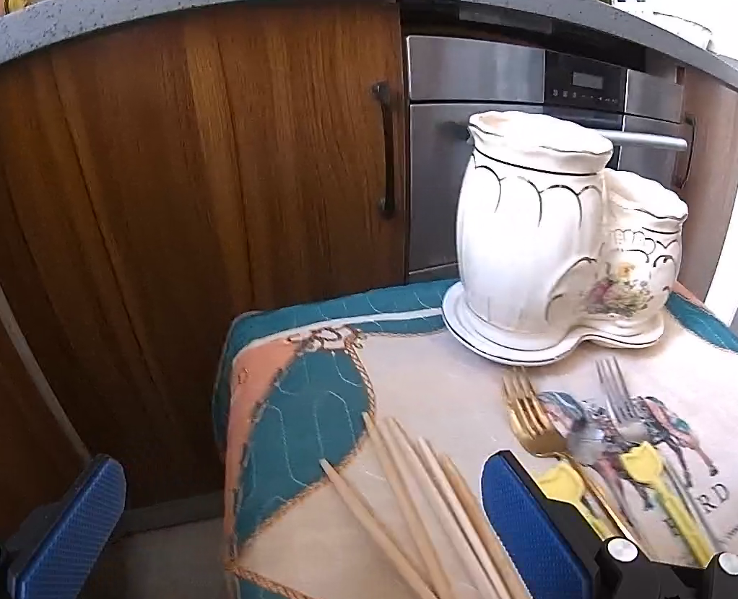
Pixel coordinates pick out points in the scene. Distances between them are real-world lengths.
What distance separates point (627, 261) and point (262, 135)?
33.4cm

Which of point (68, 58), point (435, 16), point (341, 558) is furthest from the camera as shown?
point (435, 16)

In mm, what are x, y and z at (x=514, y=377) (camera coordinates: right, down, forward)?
(97, 49, 279)

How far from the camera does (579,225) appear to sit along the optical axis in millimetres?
219

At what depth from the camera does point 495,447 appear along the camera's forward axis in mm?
234

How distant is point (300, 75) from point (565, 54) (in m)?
0.36

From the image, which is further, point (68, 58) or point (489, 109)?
point (489, 109)

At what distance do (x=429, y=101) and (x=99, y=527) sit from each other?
1.585 ft

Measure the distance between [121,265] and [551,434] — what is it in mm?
414

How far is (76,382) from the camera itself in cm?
44.2

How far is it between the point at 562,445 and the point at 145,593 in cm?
63.1

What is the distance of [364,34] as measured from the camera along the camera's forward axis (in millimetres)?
389

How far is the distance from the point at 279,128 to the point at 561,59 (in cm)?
38.5

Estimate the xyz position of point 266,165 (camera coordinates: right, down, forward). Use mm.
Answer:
(-98, -134, 420)

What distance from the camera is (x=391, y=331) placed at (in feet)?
1.03

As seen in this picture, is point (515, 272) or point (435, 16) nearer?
point (515, 272)

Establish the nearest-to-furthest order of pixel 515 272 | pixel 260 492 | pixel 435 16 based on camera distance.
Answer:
pixel 260 492 → pixel 515 272 → pixel 435 16

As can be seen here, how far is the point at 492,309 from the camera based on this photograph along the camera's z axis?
265mm

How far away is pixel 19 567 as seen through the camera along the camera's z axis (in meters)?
0.05

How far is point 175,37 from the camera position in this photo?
0.32 m

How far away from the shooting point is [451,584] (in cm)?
16.5

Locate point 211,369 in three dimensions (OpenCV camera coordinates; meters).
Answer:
(-0.190, 0.085, 0.512)

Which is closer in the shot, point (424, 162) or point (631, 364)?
point (631, 364)
